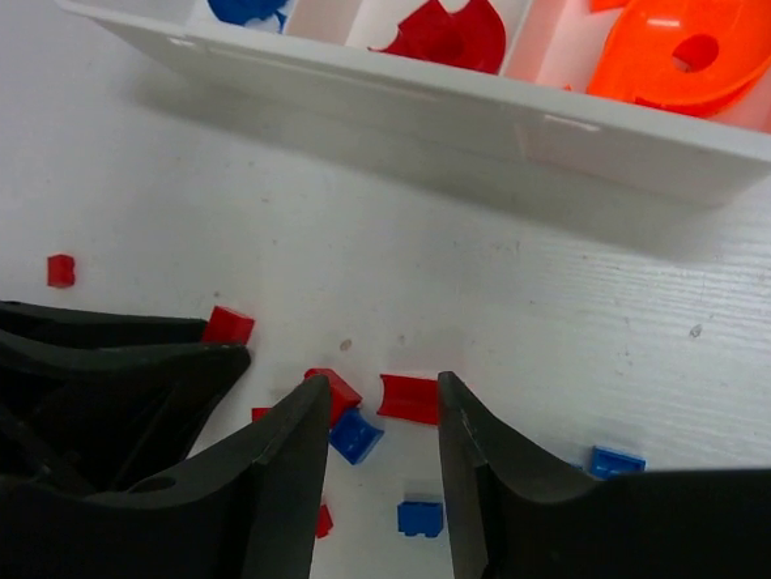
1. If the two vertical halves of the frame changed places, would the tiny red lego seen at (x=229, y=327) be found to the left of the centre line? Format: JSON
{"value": "no"}
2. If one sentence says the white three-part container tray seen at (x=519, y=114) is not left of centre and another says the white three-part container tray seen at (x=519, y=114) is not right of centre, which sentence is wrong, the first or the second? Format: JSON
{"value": "the second"}
